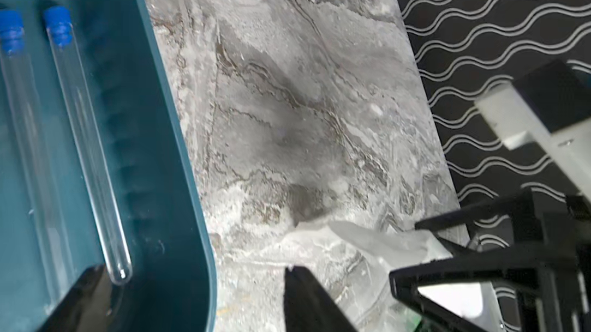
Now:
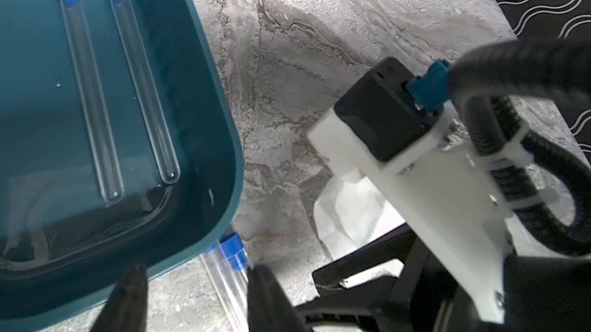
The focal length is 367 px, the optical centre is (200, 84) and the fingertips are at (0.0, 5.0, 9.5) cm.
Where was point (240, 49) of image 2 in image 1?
[197, 99]
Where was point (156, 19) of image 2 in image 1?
[115, 82]
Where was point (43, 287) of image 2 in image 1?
out of view
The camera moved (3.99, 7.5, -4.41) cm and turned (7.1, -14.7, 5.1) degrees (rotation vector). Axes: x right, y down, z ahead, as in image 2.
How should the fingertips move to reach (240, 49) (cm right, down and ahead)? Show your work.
Match in image 1: (197, 99)
Lens distortion: small
With the camera's turn undone = (197, 99) rotated by (-7.1, 14.7, -5.1) degrees = (297, 142)
Shift in y = 142 - 49 = 93 px
Pixels from centre = 142 - 84 = 58 px
Depth = (focal length * move down - pixels from centre * move ahead) / shift = (367 * 7.5 - 58 * (-4.41)) / 93 = (2752.5 - (-255.78)) / 93 = 3008.28 / 93 = 32.3 cm
Right of the camera ≈ 3.6 cm
Down from the camera ≈ -2.9 cm
From the fingertips = (right, down, depth) - fingertips = (3.6, -2.9, 32.3) - (0.0, 5.0, 9.5) = (3.6, -7.9, 22.8) cm
Between the fingers? no
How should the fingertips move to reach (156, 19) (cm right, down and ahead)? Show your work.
Match in image 1: (115, 82)
Lens distortion: small
With the camera's turn undone = (115, 82) rotated by (-7.1, 14.7, -5.1) degrees = (213, 131)
Shift in y = 131 - 19 = 112 px
Pixels from centre = 131 - 84 = 47 px
Depth = (focal length * move down - pixels from centre * move ahead) / shift = (367 * 7.5 - 47 * (-4.41)) / 112 = (2752.5 - (-207.27)) / 112 = 2959.77 / 112 = 26.4 cm
Right of the camera ≈ -3.1 cm
Down from the camera ≈ -4.4 cm
From the fingertips = (right, down, depth) - fingertips = (-3.1, -4.4, 26.4) - (0.0, 5.0, 9.5) = (-3.1, -9.4, 16.9) cm
Between the fingers? no
